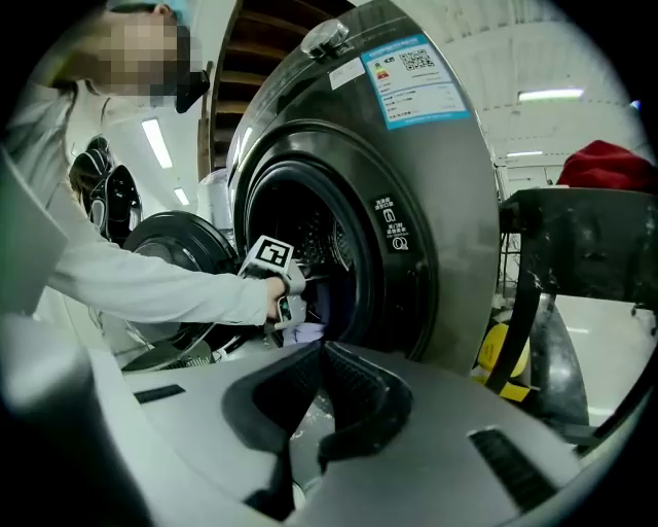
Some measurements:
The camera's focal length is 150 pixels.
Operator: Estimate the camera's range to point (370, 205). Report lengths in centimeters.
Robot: 13.8cm
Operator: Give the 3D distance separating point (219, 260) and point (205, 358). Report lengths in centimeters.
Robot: 30.2cm
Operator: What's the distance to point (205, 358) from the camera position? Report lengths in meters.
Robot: 0.354m
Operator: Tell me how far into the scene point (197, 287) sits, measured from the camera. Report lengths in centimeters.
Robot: 19.5cm
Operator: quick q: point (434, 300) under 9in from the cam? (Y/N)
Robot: Y
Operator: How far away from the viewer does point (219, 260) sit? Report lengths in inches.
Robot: 15.3in
